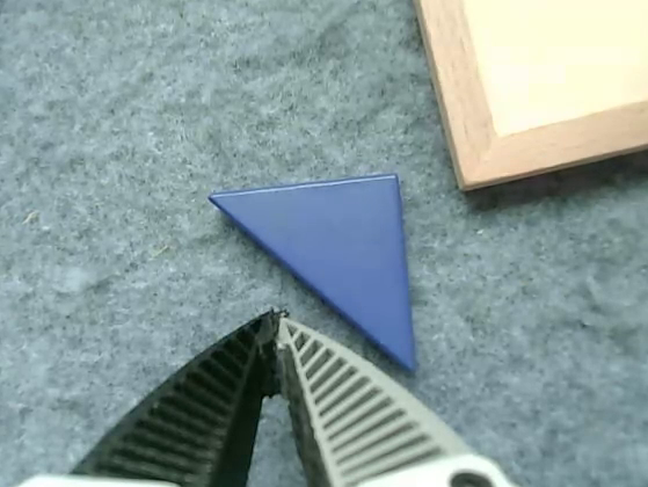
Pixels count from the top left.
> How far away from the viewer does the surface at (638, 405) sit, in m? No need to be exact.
roughly 0.12 m
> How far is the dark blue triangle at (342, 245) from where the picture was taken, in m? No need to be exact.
roughly 0.12 m
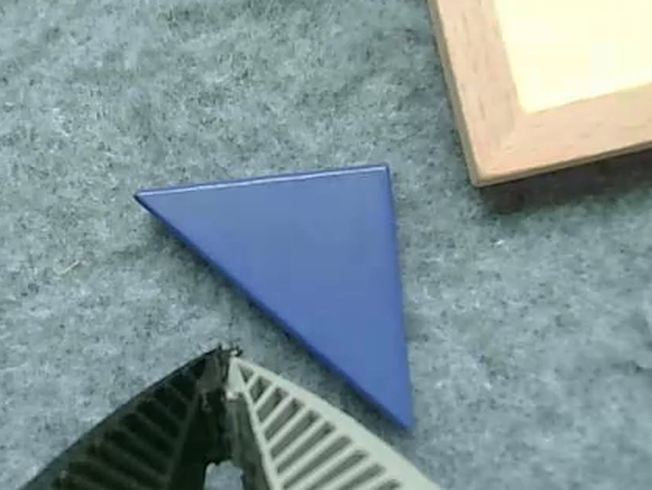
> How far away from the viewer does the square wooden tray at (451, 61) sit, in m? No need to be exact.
roughly 0.12 m
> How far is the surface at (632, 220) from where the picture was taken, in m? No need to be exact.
roughly 0.13 m
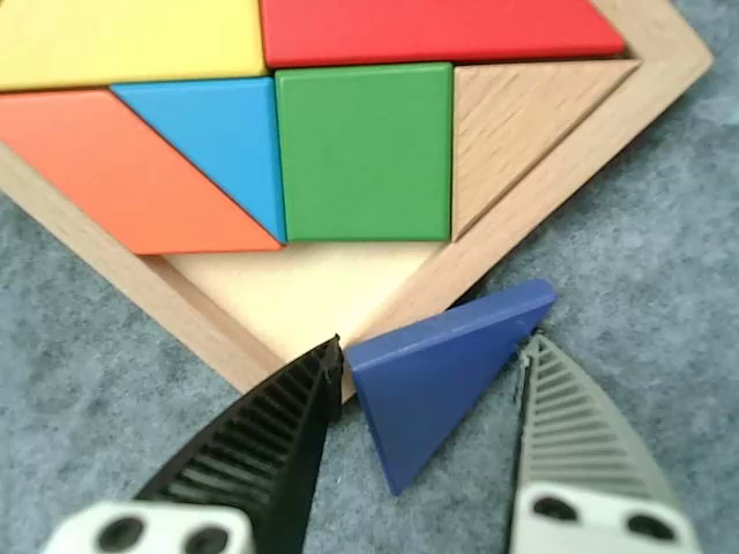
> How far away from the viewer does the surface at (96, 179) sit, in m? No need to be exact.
roughly 0.11 m
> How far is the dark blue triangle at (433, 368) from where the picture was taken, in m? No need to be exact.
roughly 0.11 m
